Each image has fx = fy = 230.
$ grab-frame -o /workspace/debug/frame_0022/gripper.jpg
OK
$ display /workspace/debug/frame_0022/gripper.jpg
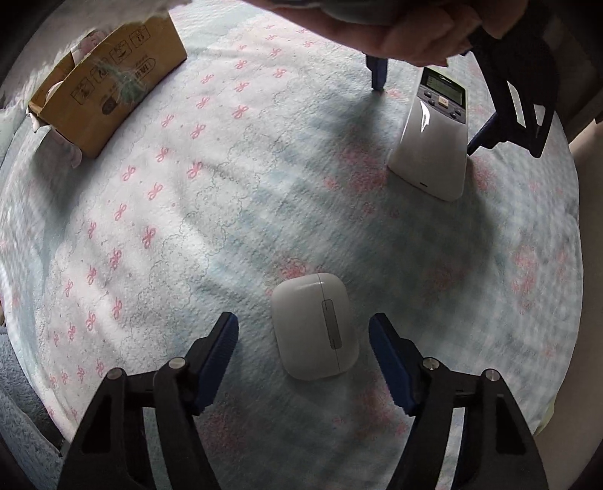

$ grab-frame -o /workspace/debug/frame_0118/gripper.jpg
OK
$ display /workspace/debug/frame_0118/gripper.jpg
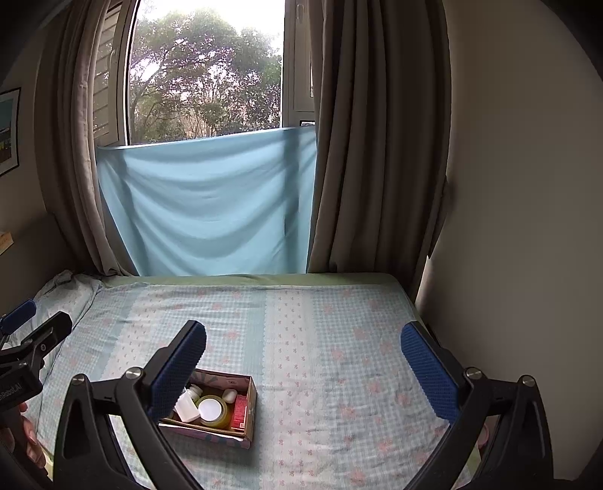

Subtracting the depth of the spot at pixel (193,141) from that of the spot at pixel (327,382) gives -29.8 cm.
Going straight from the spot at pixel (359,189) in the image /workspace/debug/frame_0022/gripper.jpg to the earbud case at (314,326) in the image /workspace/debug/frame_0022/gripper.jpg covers 8.9 cm.
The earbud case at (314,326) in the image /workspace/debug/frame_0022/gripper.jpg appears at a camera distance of 11.6 cm.
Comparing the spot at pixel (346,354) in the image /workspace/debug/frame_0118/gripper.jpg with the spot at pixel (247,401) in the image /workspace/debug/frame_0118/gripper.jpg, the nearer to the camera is the spot at pixel (247,401) in the image /workspace/debug/frame_0118/gripper.jpg.
